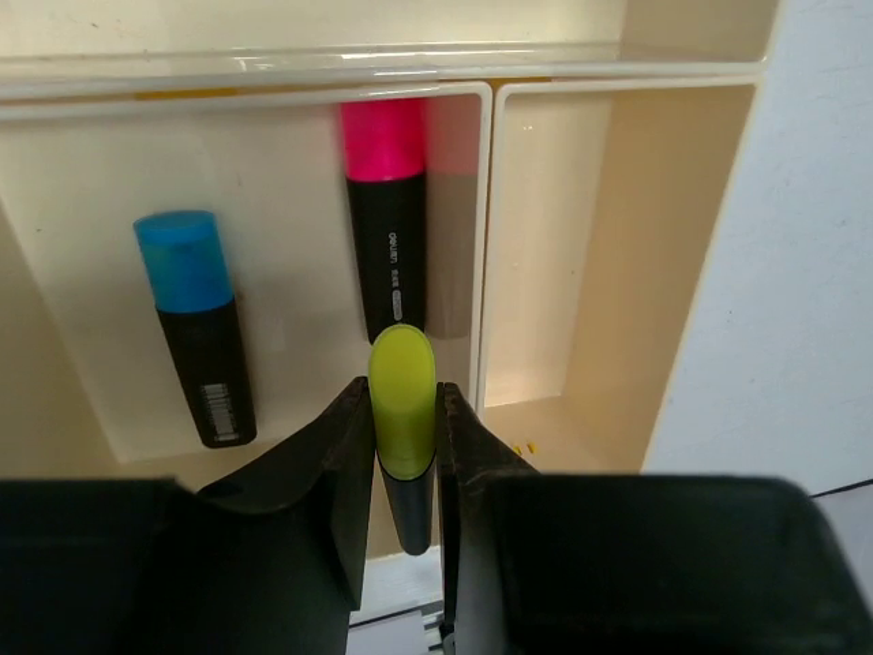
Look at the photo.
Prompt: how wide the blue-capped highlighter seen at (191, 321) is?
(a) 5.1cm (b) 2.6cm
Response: b

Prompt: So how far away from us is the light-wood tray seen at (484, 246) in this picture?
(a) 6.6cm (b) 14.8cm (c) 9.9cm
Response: b

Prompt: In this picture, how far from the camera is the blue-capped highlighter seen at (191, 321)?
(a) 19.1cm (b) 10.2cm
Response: a

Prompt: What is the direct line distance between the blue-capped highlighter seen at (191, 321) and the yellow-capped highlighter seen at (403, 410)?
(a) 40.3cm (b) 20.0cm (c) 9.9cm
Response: c

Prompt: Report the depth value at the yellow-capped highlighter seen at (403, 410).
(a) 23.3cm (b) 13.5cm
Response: b

